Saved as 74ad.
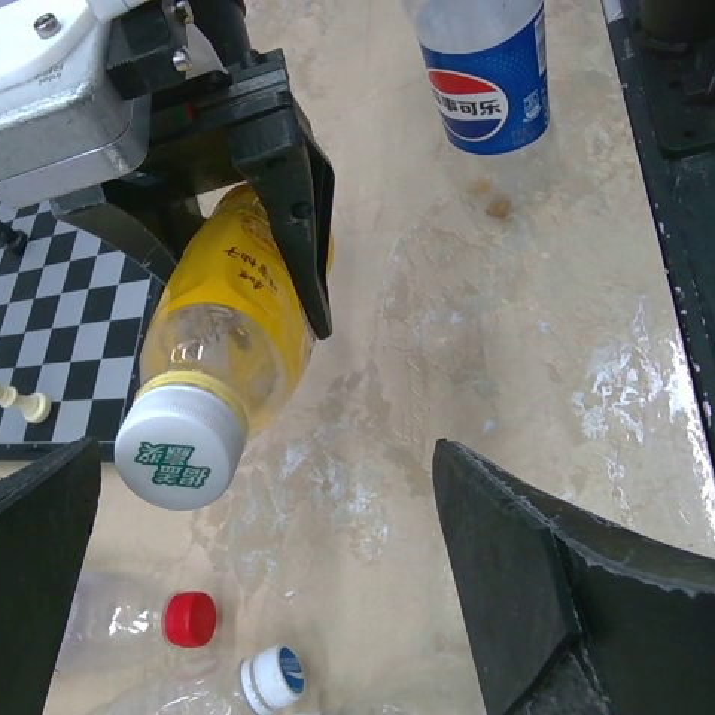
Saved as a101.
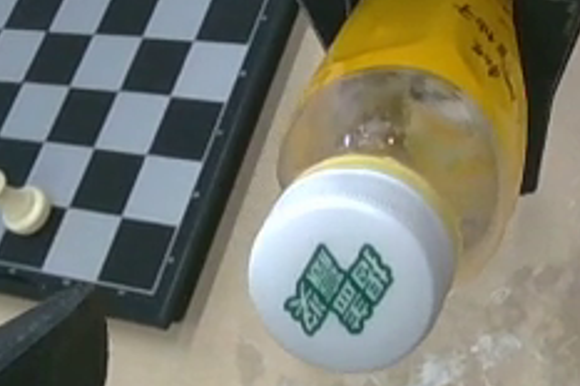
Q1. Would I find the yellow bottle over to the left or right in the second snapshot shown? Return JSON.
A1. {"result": "right"}

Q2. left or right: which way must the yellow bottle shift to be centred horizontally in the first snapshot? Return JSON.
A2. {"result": "right"}

